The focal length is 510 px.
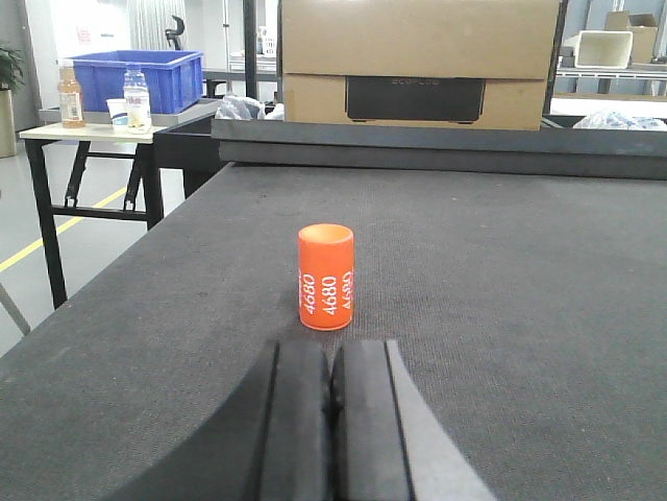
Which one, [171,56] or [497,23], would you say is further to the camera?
[171,56]

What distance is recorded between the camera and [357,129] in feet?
2.992

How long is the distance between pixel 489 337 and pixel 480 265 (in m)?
0.144

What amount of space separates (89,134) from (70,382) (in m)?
1.205

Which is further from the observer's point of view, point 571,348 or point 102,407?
point 571,348

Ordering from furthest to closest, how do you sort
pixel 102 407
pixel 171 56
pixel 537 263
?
pixel 171 56 > pixel 537 263 > pixel 102 407

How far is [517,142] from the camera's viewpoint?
0.897 metres

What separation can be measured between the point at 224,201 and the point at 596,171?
2.103 ft

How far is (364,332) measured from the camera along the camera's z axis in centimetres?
42.7

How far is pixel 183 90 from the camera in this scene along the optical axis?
166.3 centimetres

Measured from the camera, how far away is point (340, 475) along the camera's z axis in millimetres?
75

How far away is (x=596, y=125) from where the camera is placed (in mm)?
1552

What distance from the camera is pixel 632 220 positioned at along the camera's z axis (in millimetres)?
702

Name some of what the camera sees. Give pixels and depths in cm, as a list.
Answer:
- side table [89,135]: 140.7 cm
- upright orange cylinder [325,278]: 40.9 cm
- blue crate [178,81]: 160.5 cm

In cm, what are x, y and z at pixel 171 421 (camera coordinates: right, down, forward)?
(-9.6, 12.1, 32.9)

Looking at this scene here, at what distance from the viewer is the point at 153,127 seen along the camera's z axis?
148.6 centimetres

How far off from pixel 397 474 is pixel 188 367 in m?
0.333

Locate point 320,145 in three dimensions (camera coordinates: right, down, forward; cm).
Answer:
(-0.4, -15.3, 93.3)
